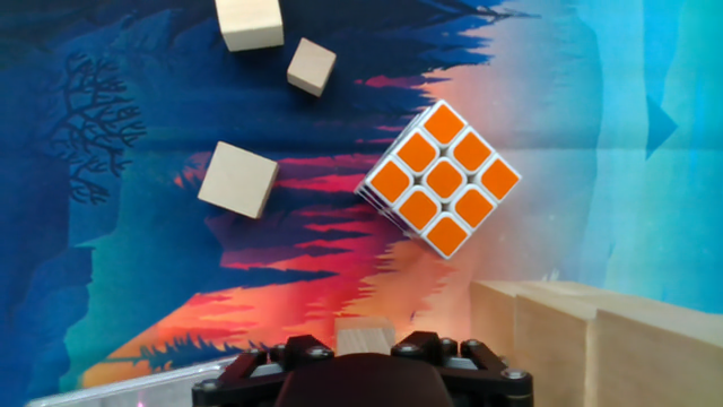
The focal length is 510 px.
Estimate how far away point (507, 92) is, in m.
0.30
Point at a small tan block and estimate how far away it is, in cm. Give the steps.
Location: (365, 332)
Endpoints: (336, 336), (395, 335)
Size in the image = √((395 − 336)² + (336 − 335)²) = 59 px
Real size ≈ 3.1 cm
Depth = focal length × real size ÷ size in the image = 510 × 3.1 ÷ 59 = 26.8 cm
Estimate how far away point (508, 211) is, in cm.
30.3
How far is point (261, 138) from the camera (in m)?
0.28
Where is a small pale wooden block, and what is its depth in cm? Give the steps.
Location: (240, 179)
Endpoints: (208, 169), (269, 192)
Size in the image = √((269 − 208)² + (192 − 169)²) = 65 px
Real size ≈ 3.1 cm
Depth = focal length × real size ÷ size in the image = 510 × 3.1 ÷ 65 = 24.3 cm
